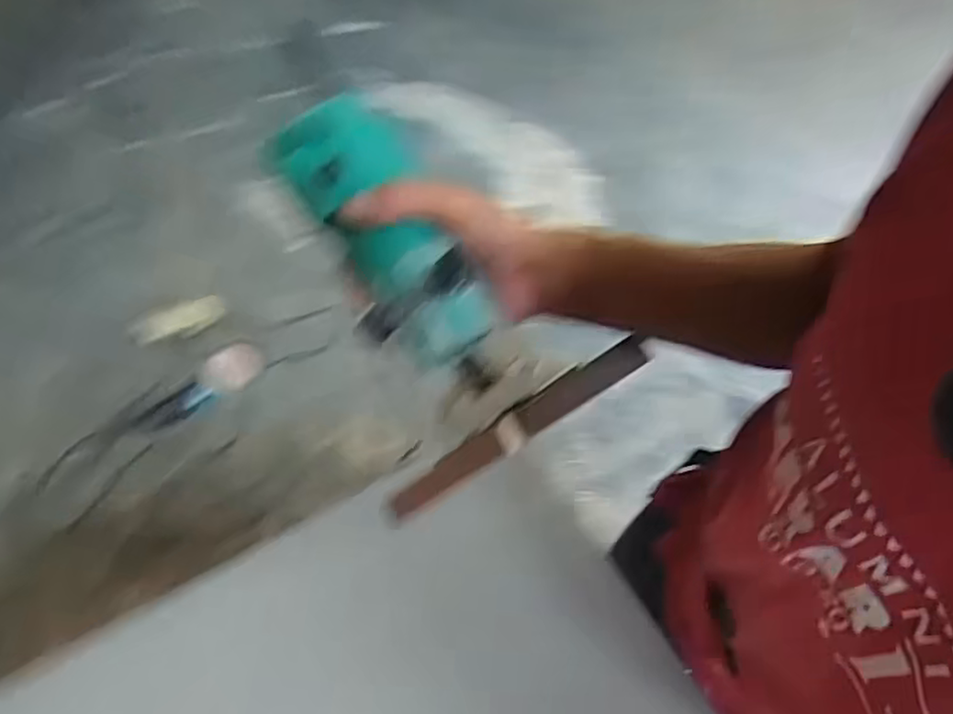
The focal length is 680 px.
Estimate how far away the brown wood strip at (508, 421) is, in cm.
43.8
